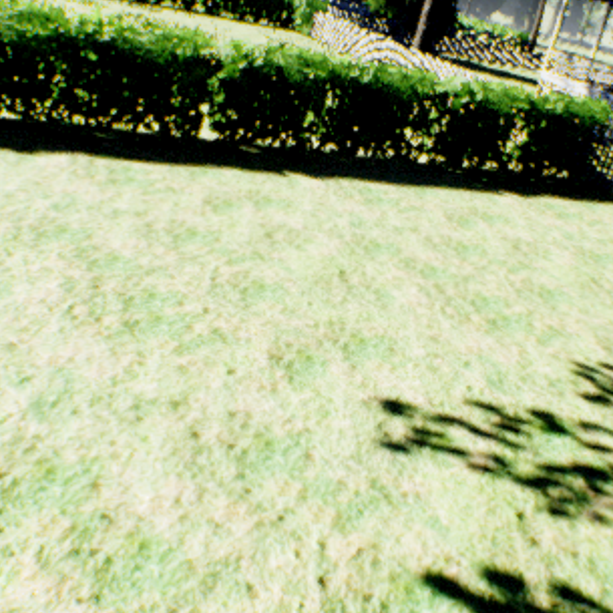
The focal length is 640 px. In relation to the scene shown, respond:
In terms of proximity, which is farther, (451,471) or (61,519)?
(451,471)

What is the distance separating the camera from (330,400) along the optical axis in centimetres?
554

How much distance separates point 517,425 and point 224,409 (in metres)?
2.59

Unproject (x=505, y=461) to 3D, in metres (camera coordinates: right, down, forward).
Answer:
(1.64, 1.27, 5.18)

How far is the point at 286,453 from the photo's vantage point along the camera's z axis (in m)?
4.87

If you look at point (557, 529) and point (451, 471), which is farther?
point (451, 471)

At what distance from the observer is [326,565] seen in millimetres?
4017

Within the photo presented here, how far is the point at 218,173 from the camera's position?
415 inches

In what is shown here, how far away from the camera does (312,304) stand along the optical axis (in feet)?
23.2

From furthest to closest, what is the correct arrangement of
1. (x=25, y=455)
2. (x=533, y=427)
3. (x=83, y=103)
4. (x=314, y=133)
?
(x=314, y=133) > (x=83, y=103) > (x=533, y=427) > (x=25, y=455)

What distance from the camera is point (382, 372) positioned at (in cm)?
607

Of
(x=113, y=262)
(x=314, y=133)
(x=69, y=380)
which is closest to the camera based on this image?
(x=69, y=380)

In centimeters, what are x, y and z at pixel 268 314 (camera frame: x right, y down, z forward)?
(-38, 8, 670)

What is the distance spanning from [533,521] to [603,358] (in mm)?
3139

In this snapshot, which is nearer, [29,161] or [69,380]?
[69,380]

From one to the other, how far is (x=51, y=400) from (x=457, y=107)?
1015 cm

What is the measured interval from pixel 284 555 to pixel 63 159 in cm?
770

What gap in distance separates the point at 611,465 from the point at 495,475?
46.3 inches

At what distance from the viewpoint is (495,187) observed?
12956 millimetres

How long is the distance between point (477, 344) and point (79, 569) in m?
4.54

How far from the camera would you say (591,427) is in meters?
5.81

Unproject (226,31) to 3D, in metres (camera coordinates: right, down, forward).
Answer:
(-3.49, -12.21, 28.65)

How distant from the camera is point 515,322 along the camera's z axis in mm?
7506
